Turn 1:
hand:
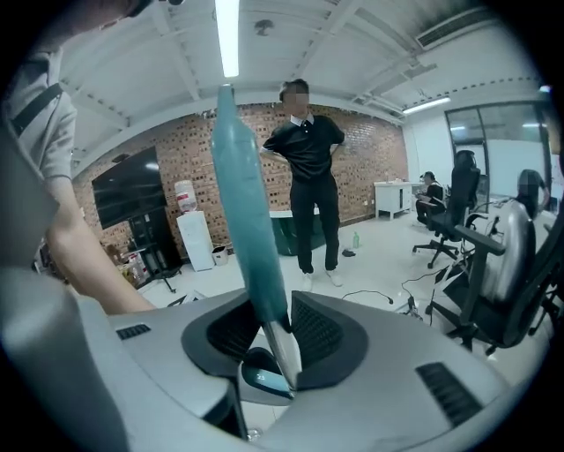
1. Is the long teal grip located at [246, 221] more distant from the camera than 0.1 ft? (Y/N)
Y.
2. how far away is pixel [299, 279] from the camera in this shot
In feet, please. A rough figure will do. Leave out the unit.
4
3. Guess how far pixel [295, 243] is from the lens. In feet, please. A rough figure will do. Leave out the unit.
6
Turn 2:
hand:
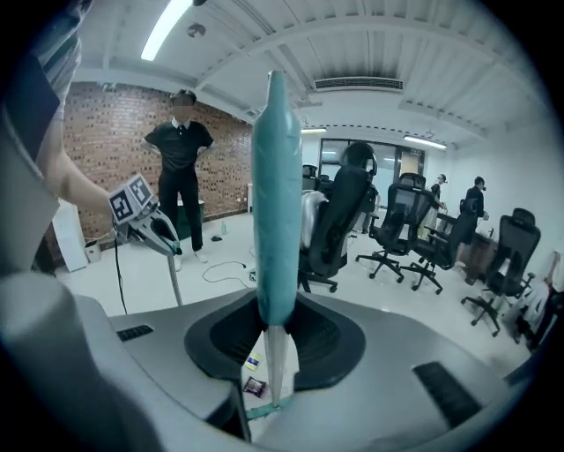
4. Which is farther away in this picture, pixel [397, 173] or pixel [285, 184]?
pixel [397, 173]
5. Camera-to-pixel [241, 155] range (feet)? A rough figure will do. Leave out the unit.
10
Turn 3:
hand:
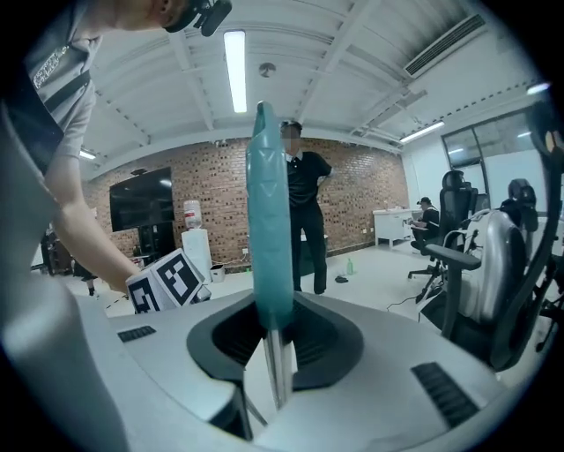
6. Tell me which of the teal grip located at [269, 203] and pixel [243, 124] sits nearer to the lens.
teal grip located at [269, 203]
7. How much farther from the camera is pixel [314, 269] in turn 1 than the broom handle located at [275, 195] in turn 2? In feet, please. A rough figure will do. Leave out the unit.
5
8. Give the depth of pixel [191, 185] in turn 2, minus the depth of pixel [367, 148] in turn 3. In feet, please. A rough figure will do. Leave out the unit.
-5
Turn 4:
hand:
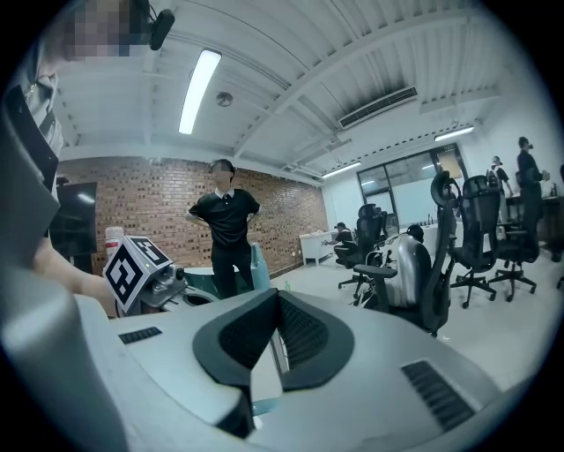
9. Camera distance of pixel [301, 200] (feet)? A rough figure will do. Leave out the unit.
13
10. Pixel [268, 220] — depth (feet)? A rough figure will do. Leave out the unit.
10
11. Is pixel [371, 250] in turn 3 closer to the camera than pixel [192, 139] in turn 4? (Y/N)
N.
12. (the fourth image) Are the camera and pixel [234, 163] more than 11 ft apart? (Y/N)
N.
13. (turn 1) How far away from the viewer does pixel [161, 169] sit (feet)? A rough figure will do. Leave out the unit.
5
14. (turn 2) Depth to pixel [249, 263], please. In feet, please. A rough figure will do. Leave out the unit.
5
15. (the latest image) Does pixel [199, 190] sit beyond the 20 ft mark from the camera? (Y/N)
N.
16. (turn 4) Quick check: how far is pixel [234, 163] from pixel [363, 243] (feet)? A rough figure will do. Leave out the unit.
9
